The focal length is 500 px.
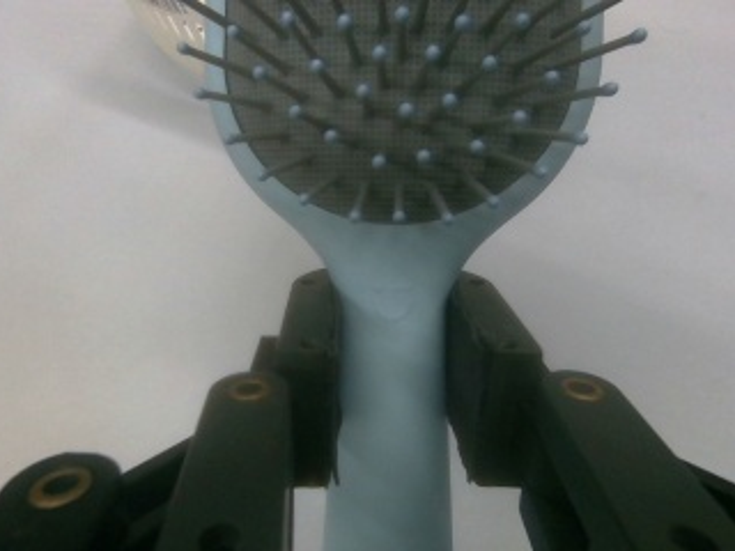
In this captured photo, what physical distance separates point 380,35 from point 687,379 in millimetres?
164

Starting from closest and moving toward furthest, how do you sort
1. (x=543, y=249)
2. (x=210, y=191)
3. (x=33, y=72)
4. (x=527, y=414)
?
1. (x=527, y=414)
2. (x=543, y=249)
3. (x=210, y=191)
4. (x=33, y=72)

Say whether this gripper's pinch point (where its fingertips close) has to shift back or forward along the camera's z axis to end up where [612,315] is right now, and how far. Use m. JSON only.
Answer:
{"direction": "forward", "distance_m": 0.075}

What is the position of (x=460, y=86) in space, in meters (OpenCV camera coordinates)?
(0.014, -0.029, 0.078)

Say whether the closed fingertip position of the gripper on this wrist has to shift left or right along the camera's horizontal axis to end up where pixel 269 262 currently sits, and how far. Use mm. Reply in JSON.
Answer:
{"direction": "left", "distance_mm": 45}

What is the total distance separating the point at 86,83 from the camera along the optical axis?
0.261 m

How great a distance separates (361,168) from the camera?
0.269ft

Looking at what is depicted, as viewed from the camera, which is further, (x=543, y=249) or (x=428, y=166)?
(x=543, y=249)

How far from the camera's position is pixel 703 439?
16.8 cm

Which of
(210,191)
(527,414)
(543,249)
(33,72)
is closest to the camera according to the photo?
(527,414)

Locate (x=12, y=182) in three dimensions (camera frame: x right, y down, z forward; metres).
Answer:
(-0.177, -0.046, 0.239)

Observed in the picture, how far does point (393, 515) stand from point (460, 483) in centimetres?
9.6

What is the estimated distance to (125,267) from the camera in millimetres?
215

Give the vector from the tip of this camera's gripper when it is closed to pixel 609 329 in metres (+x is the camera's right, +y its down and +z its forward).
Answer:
(0.085, 0.013, 0.073)

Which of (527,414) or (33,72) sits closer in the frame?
(527,414)

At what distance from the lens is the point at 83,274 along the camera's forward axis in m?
0.216

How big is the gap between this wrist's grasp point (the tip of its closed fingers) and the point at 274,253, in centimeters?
10.9

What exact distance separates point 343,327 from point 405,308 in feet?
0.037

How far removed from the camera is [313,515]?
0.169 m

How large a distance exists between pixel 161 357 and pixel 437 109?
6.40 inches

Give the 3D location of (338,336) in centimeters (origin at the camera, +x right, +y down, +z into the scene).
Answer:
(-0.5, 1.0, 8.3)

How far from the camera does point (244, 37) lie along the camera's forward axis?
3.04 inches

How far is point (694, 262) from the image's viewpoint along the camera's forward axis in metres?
0.193

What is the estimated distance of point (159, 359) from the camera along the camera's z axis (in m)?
0.197

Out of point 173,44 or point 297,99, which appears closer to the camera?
point 297,99

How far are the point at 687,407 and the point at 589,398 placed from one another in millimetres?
134

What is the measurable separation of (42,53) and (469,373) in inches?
12.33
